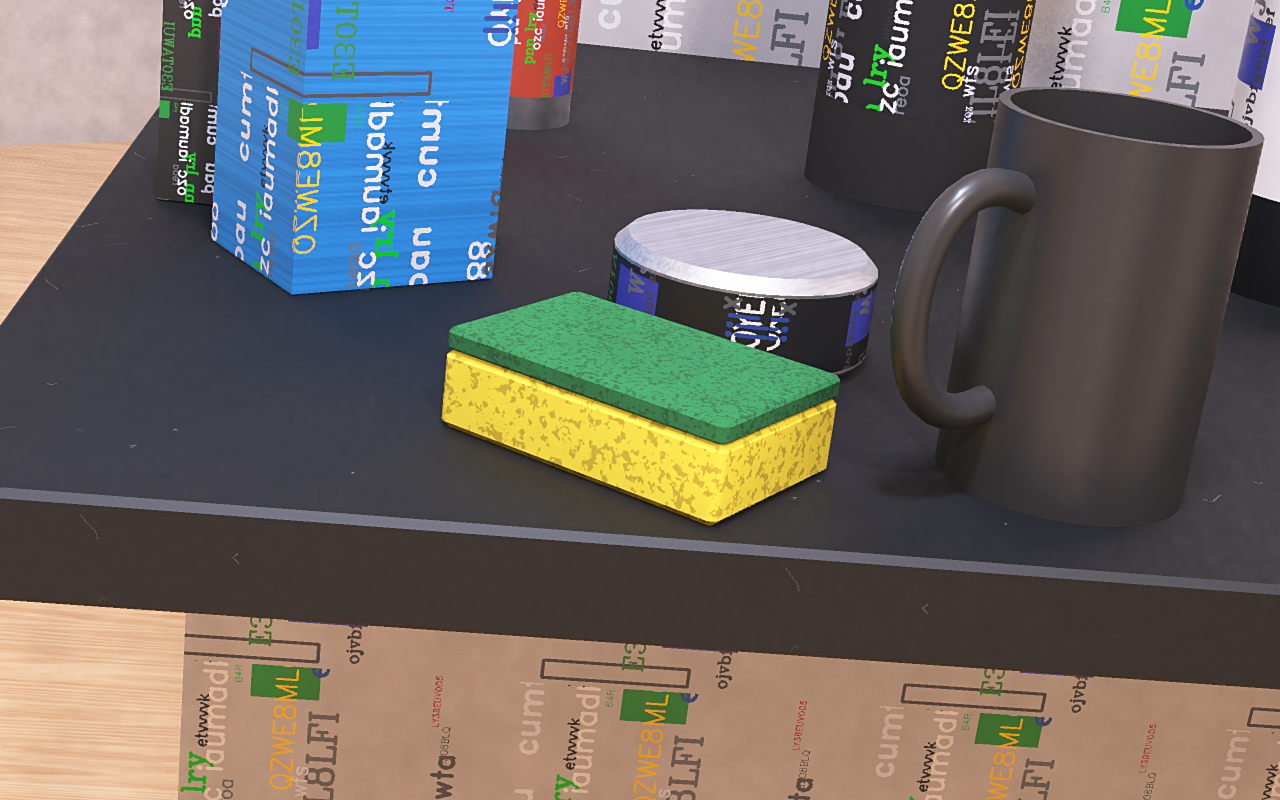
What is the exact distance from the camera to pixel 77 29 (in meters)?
3.940

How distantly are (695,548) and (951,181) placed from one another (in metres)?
0.396

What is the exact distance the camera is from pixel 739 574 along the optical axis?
1.629 feet

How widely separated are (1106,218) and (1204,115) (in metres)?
0.067

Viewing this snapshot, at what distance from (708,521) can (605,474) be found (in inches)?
1.28

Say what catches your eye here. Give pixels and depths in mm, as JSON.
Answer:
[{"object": "sponge", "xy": [640, 404], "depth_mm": 506}, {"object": "can", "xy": [750, 282], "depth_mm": 596}]

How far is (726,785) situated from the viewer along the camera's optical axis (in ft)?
4.350

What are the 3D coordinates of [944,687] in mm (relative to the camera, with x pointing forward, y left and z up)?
(1312, -201, -190)

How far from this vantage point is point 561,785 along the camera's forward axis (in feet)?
4.319

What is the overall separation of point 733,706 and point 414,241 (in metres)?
0.708

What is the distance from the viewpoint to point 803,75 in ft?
3.698

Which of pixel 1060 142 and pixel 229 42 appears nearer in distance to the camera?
pixel 1060 142

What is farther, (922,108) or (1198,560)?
(922,108)

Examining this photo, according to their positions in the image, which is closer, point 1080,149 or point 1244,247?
point 1080,149

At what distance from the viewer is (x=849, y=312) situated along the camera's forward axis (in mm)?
611

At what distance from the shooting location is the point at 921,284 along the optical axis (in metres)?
0.505

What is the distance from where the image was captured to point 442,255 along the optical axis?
2.189 feet

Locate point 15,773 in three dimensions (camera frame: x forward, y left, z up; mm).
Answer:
(1826, 575, -344)
